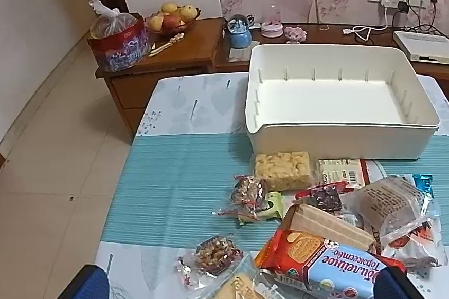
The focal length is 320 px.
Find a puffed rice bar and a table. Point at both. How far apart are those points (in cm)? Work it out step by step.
Puffed rice bar: pixel (284, 170), depth ≈ 44.4 cm
Table: pixel (178, 191), depth ≈ 48.7 cm
Difference in the image plane ≈ 16.0 cm
Depth difference = 48.7 - 44.4 = 4.3 cm
Total distance = sqrt(difference in the image plane^2 + depth difference^2) = sqrt(16.0^2 + 4.3^2) = 16.6 cm
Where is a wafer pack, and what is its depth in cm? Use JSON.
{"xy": [327, 222], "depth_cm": 38.6}
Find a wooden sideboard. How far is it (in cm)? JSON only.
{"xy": [189, 52], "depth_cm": 112.9}
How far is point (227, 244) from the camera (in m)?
0.403
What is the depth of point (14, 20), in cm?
159.7
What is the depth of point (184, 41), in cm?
119.5
